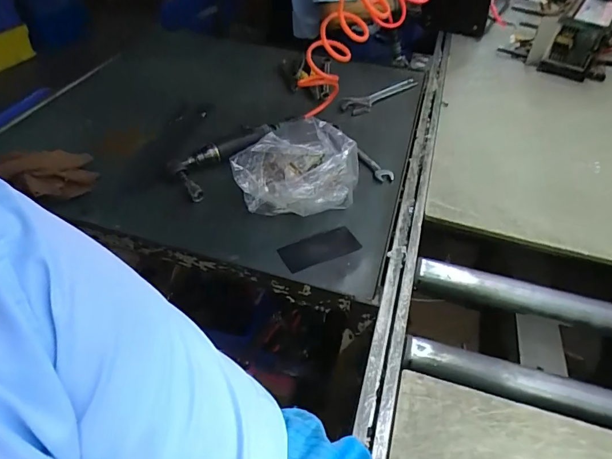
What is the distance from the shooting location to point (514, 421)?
480mm

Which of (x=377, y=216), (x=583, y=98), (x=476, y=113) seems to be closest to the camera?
(x=377, y=216)

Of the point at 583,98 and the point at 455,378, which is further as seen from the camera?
the point at 583,98

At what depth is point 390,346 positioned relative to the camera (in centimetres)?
53.5

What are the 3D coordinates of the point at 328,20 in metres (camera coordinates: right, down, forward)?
(0.037, -0.340, 0.688)

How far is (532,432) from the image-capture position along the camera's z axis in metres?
0.47

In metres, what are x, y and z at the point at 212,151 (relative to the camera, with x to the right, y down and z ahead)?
(-0.167, -0.140, 0.752)

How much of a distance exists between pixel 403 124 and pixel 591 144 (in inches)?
15.17

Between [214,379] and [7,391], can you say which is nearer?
[7,391]

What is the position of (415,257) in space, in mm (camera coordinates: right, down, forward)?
(171, 43, 659)

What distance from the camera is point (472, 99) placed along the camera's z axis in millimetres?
967

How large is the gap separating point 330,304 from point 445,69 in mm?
778

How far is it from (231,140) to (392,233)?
1.088 feet

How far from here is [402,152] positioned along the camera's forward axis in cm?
81.0

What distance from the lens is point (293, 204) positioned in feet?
2.15

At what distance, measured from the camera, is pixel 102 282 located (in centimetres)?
19.9

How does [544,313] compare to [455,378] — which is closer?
[455,378]

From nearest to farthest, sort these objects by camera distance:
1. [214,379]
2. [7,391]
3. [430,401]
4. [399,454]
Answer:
[7,391] → [214,379] → [399,454] → [430,401]

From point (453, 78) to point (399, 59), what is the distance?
15.5 cm

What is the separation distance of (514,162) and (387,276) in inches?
16.34

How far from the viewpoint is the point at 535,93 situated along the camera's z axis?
1026 mm

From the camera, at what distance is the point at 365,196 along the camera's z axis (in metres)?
0.71

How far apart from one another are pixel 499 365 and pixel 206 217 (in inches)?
18.54
